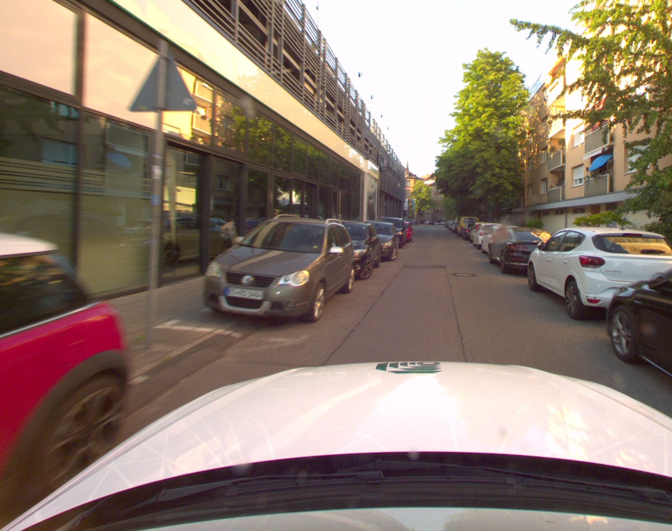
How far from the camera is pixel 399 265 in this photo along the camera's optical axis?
1379cm

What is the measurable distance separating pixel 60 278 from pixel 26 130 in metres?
20.1

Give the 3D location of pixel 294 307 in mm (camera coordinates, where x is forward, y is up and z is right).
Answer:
(5806, -550, -527)

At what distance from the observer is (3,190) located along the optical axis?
63.2ft

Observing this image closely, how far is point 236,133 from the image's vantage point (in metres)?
35.8

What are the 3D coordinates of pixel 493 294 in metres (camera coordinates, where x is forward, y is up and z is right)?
(8.16, -0.64, 3.42)

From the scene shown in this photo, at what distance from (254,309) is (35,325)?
10.8 ft

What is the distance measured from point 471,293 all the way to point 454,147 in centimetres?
3293

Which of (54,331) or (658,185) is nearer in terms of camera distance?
(54,331)

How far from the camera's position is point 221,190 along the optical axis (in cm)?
3976

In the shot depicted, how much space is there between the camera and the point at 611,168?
2127cm

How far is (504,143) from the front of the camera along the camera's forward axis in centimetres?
2998

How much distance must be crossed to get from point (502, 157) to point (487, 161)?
1242 mm

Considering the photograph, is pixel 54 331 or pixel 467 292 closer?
pixel 54 331

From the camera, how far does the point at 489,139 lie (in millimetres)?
30684

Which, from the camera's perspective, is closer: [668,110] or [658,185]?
[658,185]

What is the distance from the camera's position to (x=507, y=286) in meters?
9.11

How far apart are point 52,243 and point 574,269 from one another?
641cm

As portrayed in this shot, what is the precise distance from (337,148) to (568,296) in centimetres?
1596

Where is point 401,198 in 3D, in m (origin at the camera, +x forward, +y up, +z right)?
(56.07, 9.63, 9.73)

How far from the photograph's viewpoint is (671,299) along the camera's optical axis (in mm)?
3185

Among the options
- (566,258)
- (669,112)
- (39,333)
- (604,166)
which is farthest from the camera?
(604,166)

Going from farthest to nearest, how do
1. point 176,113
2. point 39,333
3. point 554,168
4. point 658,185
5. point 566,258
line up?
point 554,168 > point 658,185 > point 566,258 > point 176,113 > point 39,333
